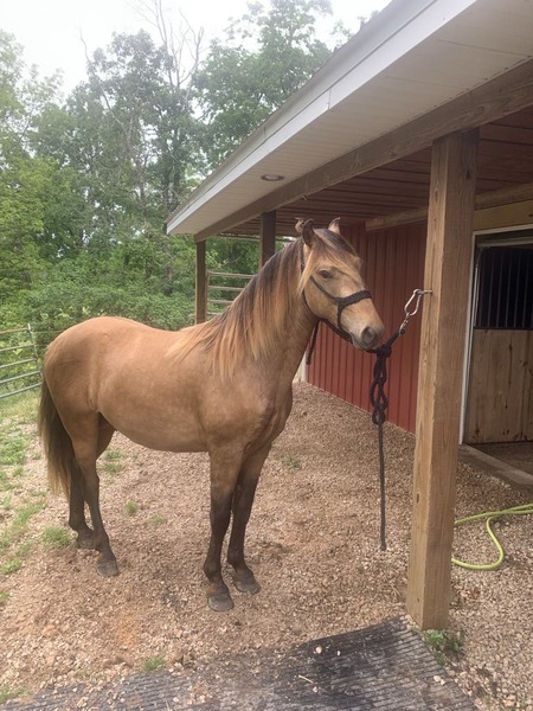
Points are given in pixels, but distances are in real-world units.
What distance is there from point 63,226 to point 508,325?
15590 millimetres

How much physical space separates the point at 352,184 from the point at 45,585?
10.3 feet

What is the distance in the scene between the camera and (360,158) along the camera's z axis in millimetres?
2510

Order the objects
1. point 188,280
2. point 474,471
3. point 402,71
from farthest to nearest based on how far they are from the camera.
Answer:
1. point 188,280
2. point 474,471
3. point 402,71

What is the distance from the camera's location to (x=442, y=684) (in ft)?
6.03

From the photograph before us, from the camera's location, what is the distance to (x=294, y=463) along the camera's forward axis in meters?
4.25

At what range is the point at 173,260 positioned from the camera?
51.0ft

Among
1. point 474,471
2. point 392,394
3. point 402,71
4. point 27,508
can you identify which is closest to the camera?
point 402,71

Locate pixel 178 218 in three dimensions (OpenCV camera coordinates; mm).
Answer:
(-1041, -1614, 5648)

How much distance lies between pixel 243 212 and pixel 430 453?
3156 mm

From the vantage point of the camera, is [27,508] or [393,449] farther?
[393,449]

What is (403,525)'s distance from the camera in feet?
10.3

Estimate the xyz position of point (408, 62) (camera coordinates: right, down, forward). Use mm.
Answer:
(465, -964, 1574)

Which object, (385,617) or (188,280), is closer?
(385,617)

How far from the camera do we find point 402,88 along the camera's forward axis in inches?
70.2

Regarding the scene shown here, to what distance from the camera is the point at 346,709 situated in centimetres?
174

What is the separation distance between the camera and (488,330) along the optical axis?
4.68 meters

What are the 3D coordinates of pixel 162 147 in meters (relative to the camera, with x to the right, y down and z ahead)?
(-3.56, -7.14, 16.45)

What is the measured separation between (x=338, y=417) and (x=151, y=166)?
13875mm

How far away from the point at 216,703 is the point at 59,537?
159 centimetres

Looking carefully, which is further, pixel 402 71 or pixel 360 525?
pixel 360 525

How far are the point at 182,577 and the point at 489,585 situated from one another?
1.61 m

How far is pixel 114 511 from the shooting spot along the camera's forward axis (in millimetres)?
3330
